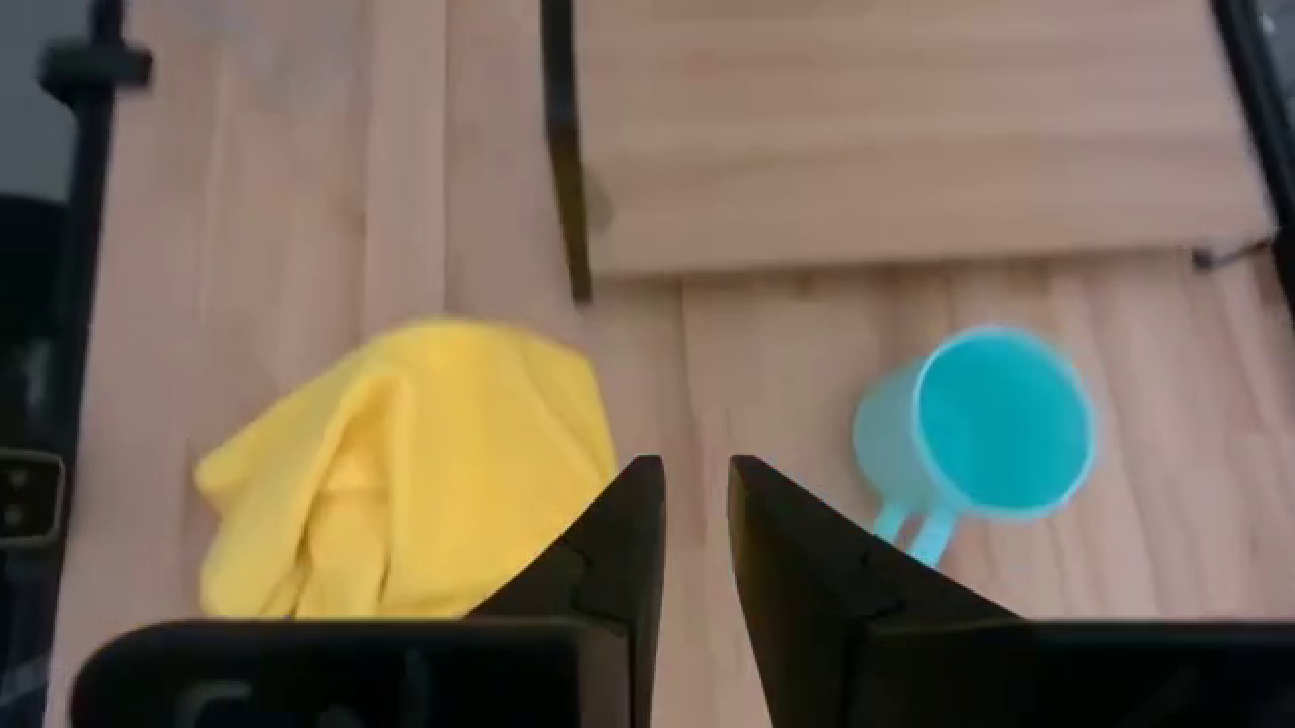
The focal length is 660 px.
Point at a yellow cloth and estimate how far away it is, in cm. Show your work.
Position in the image: (411, 476)
Edge pixels: (199, 468), (612, 468)
Apparent size = 612 - 199 = 413 px
Actual size: about 21.4 cm
Distance = focal length * actual size / apparent size = 660 * 21.4 / 413 = 34.2 cm
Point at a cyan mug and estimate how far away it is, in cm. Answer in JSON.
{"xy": [974, 423], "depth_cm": 37.6}
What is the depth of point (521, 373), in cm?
33.8
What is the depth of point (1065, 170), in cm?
37.2
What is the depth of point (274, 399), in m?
0.36
